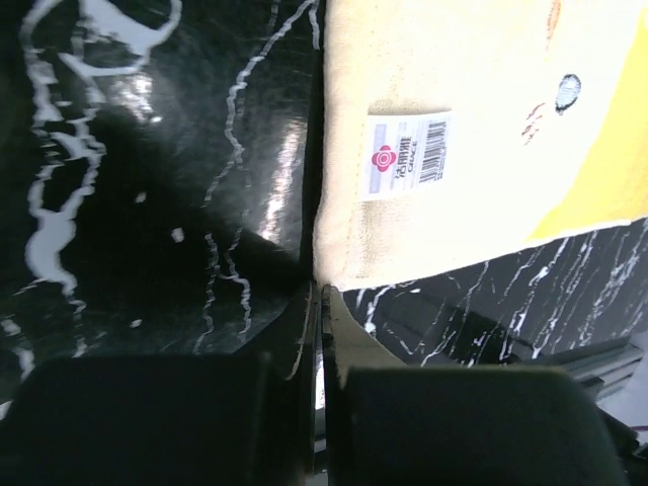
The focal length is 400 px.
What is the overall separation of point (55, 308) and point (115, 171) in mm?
40

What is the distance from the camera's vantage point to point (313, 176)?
0.13 metres

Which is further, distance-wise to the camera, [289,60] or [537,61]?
[537,61]

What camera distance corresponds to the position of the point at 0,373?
33 mm

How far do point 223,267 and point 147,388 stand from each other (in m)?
0.10

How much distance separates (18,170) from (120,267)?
0.03 metres

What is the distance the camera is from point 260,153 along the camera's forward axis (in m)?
0.12

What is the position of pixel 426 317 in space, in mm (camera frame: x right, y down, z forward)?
(54, 38, 210)

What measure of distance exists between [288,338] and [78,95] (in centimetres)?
7.4

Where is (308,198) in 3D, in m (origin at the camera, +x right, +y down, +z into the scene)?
(-0.006, -0.016, 0.136)

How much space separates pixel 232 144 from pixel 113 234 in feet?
0.13

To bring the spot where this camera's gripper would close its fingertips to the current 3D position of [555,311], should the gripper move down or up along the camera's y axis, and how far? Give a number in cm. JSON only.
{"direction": "down", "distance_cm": 3.4}

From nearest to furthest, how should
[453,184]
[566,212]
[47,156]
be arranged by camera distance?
1. [47,156]
2. [453,184]
3. [566,212]

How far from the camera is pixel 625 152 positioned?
0.27 m

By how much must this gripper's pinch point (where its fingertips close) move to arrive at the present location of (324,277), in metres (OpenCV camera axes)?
(0.002, -0.007, 0.002)

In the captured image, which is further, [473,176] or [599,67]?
[599,67]

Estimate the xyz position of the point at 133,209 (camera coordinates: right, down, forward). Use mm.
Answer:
(-51, -10, 105)

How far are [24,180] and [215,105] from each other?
48 millimetres

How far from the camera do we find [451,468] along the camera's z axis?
37 mm

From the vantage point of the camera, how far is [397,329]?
0.651 ft

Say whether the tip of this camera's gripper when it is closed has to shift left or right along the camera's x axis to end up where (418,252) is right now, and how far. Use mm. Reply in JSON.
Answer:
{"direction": "right", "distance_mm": 44}

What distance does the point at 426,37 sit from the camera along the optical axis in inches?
5.33

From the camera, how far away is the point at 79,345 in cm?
11.1

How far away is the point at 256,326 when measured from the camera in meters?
0.14

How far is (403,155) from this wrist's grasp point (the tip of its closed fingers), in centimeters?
6.2

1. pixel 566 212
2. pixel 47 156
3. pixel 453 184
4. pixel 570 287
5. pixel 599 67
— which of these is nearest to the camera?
pixel 47 156

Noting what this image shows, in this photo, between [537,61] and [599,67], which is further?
[599,67]
